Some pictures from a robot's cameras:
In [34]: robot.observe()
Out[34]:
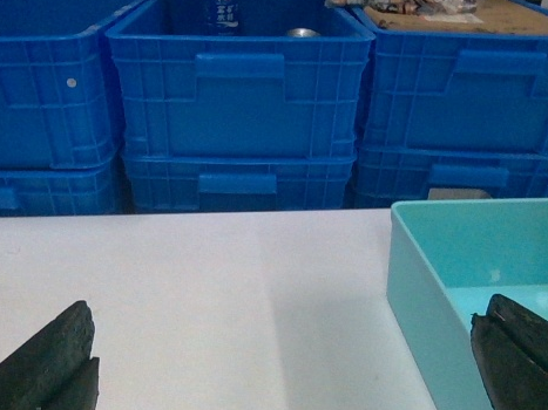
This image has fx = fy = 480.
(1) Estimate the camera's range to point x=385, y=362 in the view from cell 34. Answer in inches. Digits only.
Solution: 16.0
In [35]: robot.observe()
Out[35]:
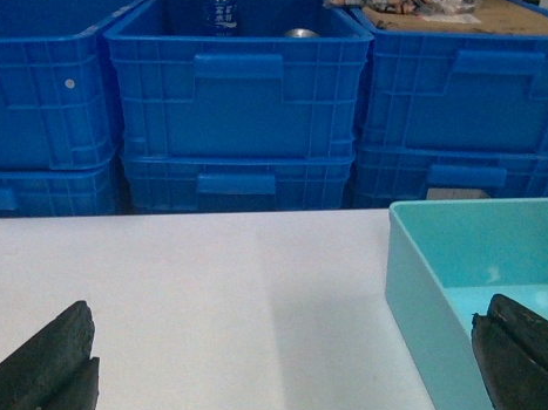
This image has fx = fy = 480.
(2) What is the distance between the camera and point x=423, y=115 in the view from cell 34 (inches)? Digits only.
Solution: 25.5
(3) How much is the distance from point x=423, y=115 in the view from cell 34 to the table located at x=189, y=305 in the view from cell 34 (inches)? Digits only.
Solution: 15.8
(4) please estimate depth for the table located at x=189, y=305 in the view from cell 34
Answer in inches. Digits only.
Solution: 18.2
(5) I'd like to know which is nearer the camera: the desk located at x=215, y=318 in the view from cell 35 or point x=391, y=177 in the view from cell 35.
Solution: desk located at x=215, y=318 in the view from cell 35
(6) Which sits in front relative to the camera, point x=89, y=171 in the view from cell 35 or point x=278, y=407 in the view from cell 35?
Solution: point x=278, y=407 in the view from cell 35
